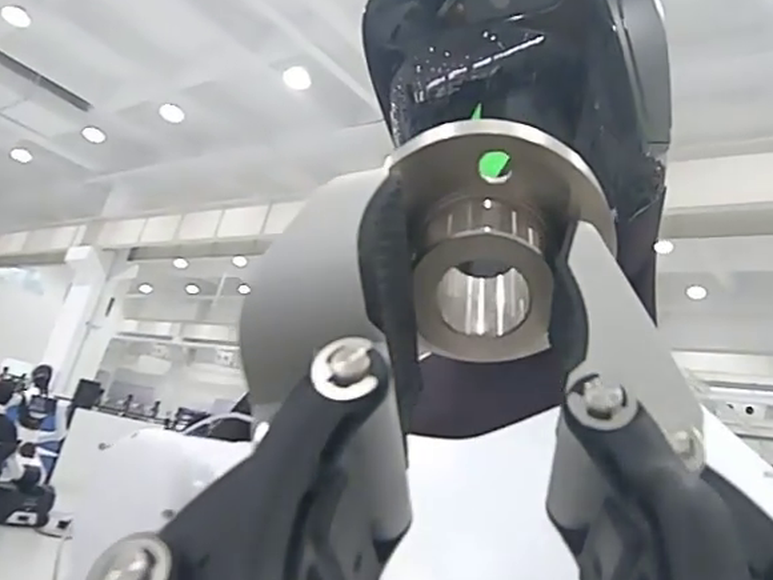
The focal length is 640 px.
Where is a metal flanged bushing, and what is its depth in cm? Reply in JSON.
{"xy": [492, 196], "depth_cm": 13.0}
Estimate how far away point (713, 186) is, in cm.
459.9
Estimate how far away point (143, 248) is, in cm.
662.5
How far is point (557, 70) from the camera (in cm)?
32.5
